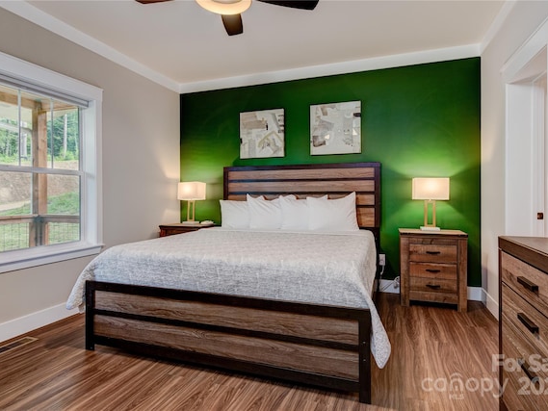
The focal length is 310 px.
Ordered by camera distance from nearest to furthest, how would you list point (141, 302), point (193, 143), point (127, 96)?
1. point (141, 302)
2. point (127, 96)
3. point (193, 143)

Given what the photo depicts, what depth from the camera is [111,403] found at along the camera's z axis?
1678mm

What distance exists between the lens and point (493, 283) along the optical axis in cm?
288

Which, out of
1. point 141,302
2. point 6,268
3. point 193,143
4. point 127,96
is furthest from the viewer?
point 193,143

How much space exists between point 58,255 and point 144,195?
1.24m

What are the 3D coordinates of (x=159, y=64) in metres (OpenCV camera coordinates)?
(-1.39, -1.73, 3.80)

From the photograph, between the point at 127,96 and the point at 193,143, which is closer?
the point at 127,96

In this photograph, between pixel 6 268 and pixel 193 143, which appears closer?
pixel 6 268

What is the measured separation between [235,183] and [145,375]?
2637 millimetres

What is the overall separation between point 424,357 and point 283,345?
1.05 meters

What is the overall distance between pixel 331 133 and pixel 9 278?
3.44 metres

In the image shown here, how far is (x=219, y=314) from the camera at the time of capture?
1915 millimetres

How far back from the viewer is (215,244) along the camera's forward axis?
2439 mm

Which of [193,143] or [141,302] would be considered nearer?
[141,302]

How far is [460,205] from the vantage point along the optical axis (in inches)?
131

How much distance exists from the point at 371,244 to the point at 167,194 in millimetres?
2889

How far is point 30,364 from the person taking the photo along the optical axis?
212 centimetres

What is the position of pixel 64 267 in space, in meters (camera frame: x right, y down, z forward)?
(-1.98, 0.58, 2.97)

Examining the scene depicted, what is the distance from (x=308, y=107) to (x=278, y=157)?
2.42ft

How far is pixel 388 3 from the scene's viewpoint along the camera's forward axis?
2.55m

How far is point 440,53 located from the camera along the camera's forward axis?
3.38 metres

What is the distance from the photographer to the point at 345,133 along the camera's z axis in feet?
12.3

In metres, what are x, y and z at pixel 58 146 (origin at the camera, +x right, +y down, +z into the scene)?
(-2.07, -0.56, 3.02)
